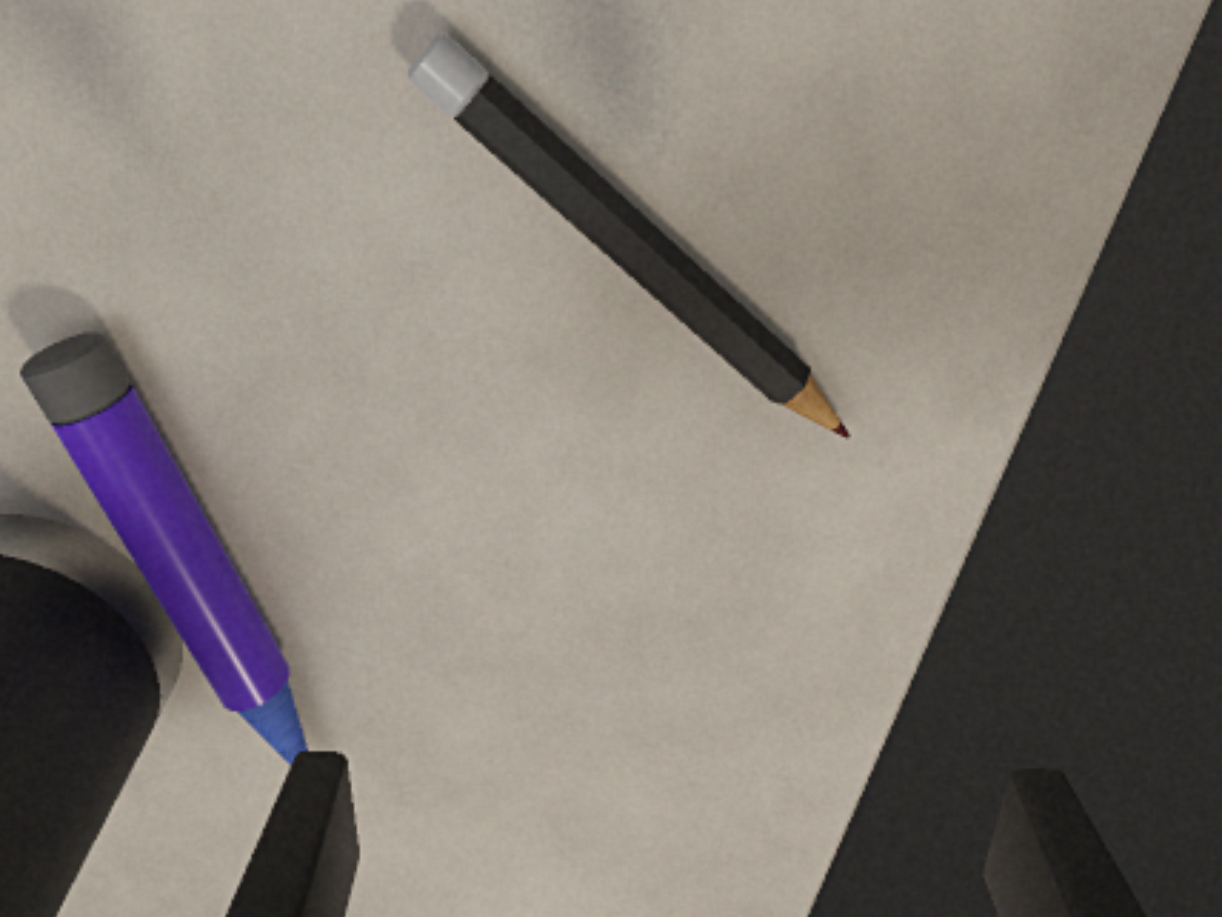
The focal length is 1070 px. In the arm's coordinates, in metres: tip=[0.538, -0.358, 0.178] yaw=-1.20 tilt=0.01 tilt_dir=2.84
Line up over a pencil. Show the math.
Pencil: at (618, 227)
Going straight down, the gripper lands at: (648, 416)
Error right in the image ~ -0.008 m
Error up in the image ~ 0.044 m
Image right, in the arm's axes = (cos(yaw), sin(yaw)) = (cos(-1.20), sin(-1.20)) = (0.362, -0.932)
Image up, in the arm's axes = (-sin(yaw), cos(yaw)) = (0.932, 0.362)
Move = error right * image right + error up * image up = -0.008 * (0.362, -0.932) + 0.044 * (0.932, 0.362) = (0.038, 0.023) m
Goal = tip + move = (0.538, -0.358) + (0.038, 0.023) = (0.576, -0.335) m
Distance to move = sqrt(0.038**2 + 0.023**2) = 0.044 m
Lined up to begin with (within 0.02 m)? 0.044 >= 0.02, so no
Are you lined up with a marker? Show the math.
Marker: at (164, 532)
Going straight down, the gripper lands at: (648, 416)
Error right in the image ~ -0.101 m
Error up in the image ~ -0.022 m
Image right, in the arm's axes = (cos(yaw), sin(yaw)) = (cos(-1.20), sin(-1.20)) = (0.362, -0.932)
Image up, in the arm's axes = (-sin(yaw), cos(yaw)) = (0.932, 0.362)
Move = error right * image right + error up * image up = -0.101 * (0.362, -0.932) + (-0.022) * (0.932, 0.362) = (-0.057, 0.086) m
Goal = tip + move = (0.538, -0.358) + (-0.057, 0.086) = (0.481, -0.272) m
Distance to move = sqrt((-0.057)**2 + 0.086**2) = 0.103 m
Lined up (within 0.02 m)? 0.103 >= 0.02, so no
